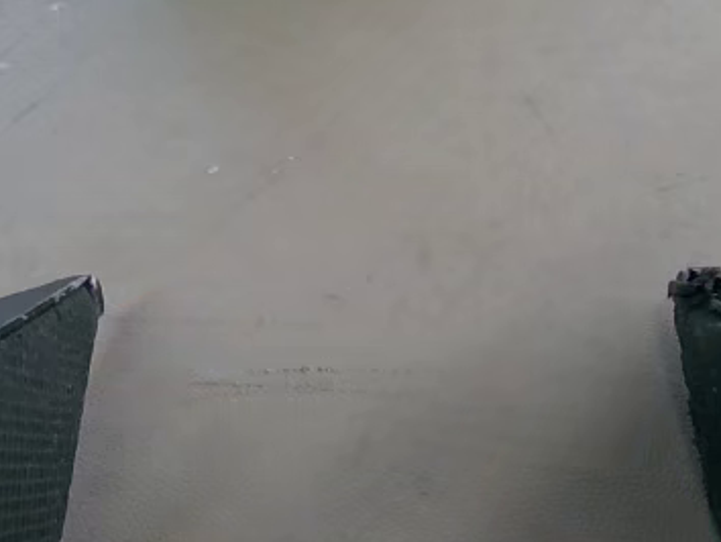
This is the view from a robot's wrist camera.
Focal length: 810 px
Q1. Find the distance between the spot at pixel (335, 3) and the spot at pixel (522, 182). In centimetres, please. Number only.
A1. 6.0

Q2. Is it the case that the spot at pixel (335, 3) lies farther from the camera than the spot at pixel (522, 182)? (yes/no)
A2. Yes.

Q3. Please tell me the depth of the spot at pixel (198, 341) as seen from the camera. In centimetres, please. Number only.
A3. 10.9

